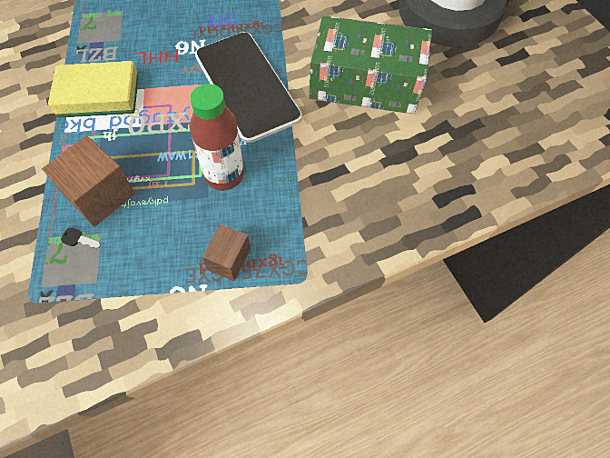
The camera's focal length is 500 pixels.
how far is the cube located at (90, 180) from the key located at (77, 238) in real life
7.1 centimetres

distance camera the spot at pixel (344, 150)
56.9 centimetres

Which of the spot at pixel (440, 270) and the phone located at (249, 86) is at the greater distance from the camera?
the spot at pixel (440, 270)

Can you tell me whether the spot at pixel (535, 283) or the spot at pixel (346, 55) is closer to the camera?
the spot at pixel (346, 55)

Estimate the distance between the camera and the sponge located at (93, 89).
56.8 centimetres

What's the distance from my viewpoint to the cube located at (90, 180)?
47.8 centimetres

